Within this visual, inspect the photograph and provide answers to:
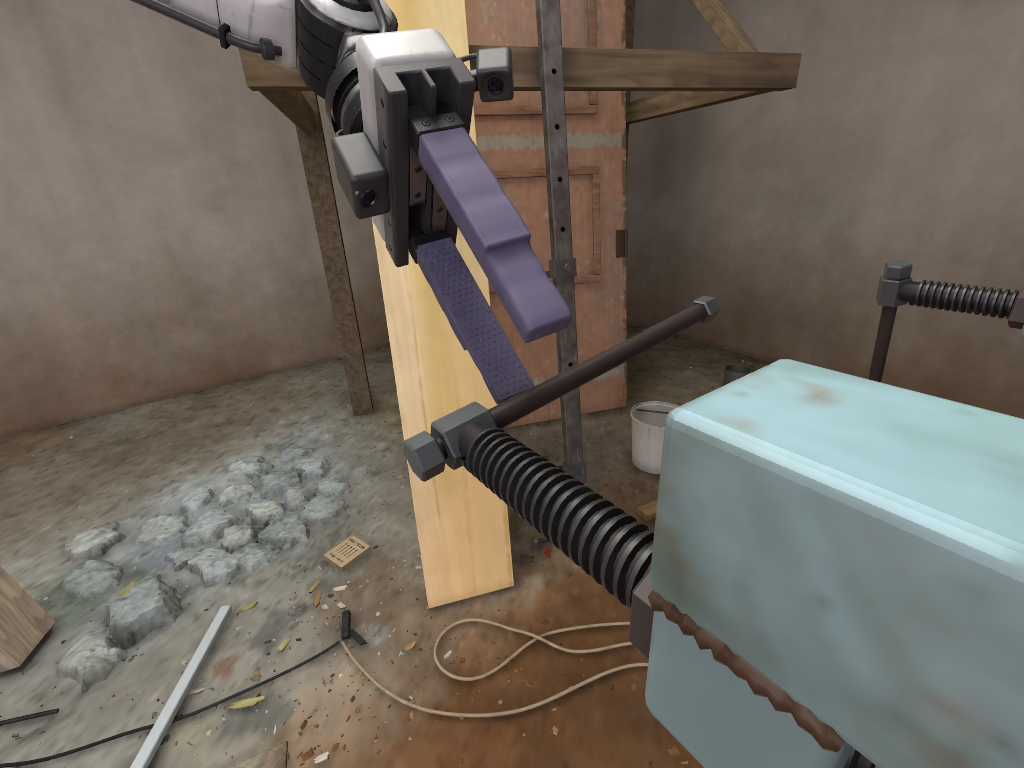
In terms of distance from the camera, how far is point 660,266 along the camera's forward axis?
2.699 m

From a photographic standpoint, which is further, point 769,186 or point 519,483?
point 769,186

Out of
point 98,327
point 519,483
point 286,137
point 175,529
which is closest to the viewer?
point 519,483

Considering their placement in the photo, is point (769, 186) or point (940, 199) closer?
point (940, 199)

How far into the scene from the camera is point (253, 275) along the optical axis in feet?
7.496

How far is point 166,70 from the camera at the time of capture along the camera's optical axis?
1888 millimetres

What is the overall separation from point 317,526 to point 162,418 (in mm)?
1209

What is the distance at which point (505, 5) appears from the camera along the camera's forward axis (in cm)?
143.8

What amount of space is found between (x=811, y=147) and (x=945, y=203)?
20.93 inches

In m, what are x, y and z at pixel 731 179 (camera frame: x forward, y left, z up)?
(2.242, -1.050, 0.978)

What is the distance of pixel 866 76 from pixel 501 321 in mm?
1637

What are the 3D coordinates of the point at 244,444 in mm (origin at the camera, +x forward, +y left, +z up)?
(1802, 1028, -233)

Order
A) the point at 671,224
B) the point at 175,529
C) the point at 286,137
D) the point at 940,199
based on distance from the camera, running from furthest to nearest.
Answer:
the point at 671,224
the point at 286,137
the point at 940,199
the point at 175,529

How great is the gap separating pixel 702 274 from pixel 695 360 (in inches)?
18.92

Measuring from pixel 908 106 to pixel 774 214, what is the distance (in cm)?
55.4

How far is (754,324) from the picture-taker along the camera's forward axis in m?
2.341

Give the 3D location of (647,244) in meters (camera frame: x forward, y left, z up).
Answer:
(2.732, -0.790, 0.813)

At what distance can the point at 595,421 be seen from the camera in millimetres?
1846

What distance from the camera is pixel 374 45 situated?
0.231 meters

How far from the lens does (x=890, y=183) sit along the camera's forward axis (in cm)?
176.9

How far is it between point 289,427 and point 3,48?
1623 millimetres

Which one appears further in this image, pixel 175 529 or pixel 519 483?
pixel 175 529

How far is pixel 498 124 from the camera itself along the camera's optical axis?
4.993 ft
